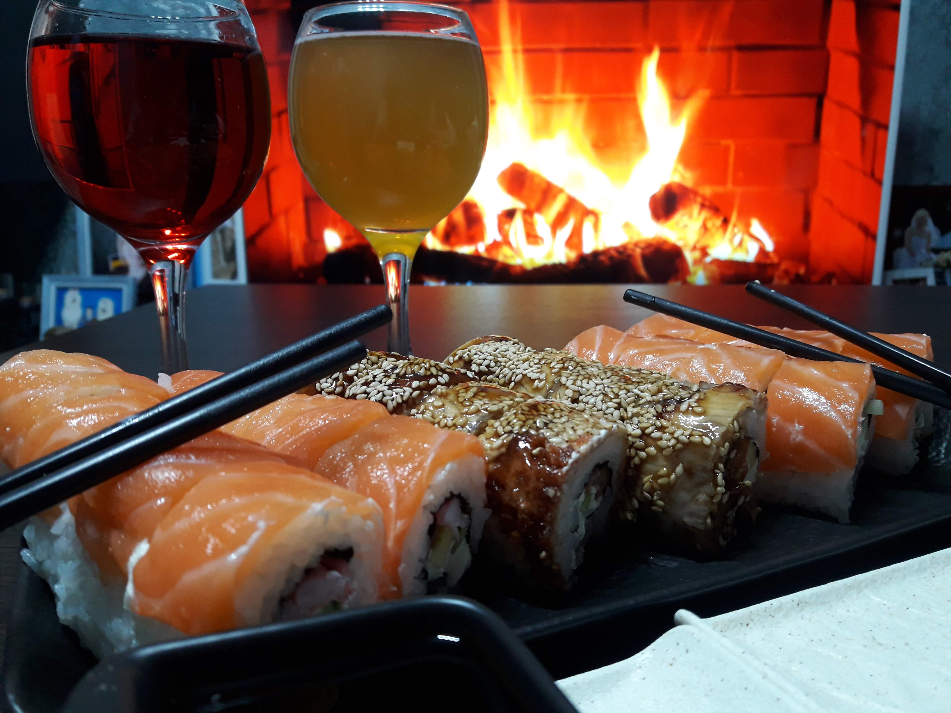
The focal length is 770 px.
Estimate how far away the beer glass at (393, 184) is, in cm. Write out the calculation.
Opposite edges: (398, 2), (395, 352)
Physical size ≈ 14.3 cm
Size in pixels = sqrt((398 - 395)^2 + (352 - 2)^2) = 350 px
Distance = focal length * physical size / size in pixels = 770 * 14.3 / 350 = 31.5 cm
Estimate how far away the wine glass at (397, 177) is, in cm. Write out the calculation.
Opposite edges: (388, 2), (388, 351)
Physical size ≈ 14.2 cm
Size in pixels = 351 - 2 = 349 px
Distance = focal length * physical size / size in pixels = 770 * 14.2 / 349 = 31.3 cm
